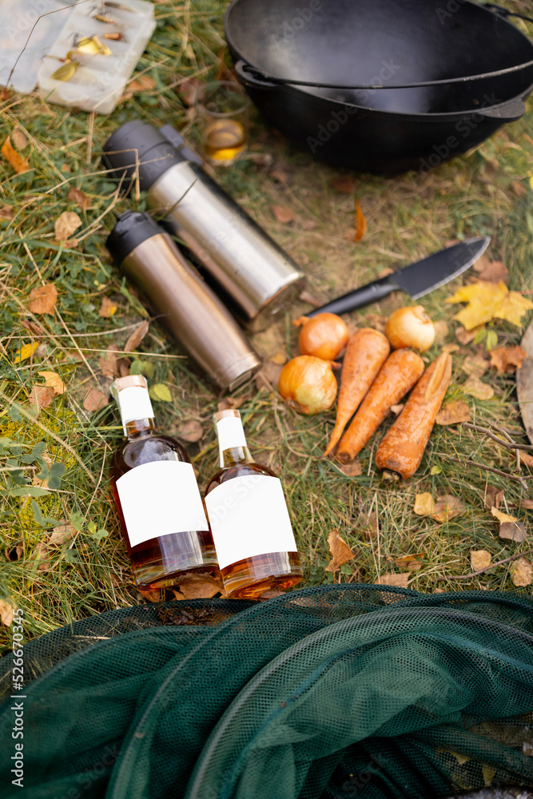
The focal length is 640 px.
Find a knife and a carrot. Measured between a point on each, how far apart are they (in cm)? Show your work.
Knife: at (412, 277), depth ≈ 81.5 cm
Carrot: at (357, 375), depth ≈ 75.1 cm
Gap in the image plane ≈ 14.9 cm
Depth gap = 81.5 - 75.1 = 6.4 cm
Total distance = √(gap in the image plane² + depth gap²) = √(14.9² + 6.4²) = 16.2 cm
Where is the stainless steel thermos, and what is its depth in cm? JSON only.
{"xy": [207, 222], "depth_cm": 76.4}
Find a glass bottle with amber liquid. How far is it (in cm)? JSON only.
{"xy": [157, 496], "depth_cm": 59.2}
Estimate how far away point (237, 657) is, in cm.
56.0
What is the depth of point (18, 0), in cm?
78.1
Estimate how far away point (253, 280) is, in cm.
75.5
